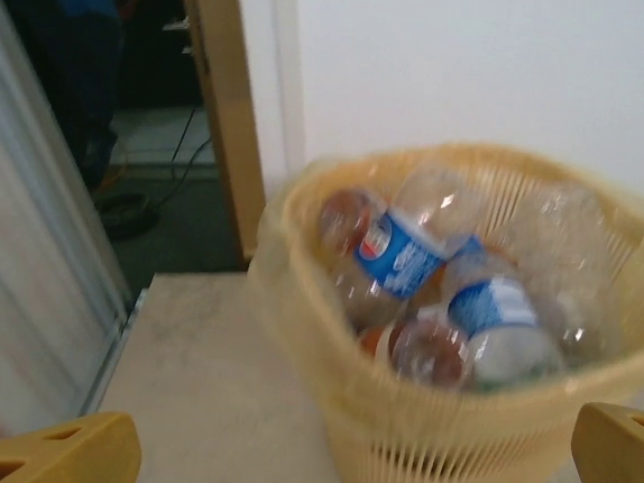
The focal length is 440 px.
Input: The yellow-orange bin at (465, 450) - right of the hand or not? Yes or no?
Output: Yes
Input: Point the gripper at the yellow-orange bin at (465, 450): going by the camera picture, up or down?
Output: down
Input: Estimate how much forward motion is left before the fingertips draw level with the yellow-orange bin at (465, 450). Report lengths in centimeters. Number only.
Output: 11.0
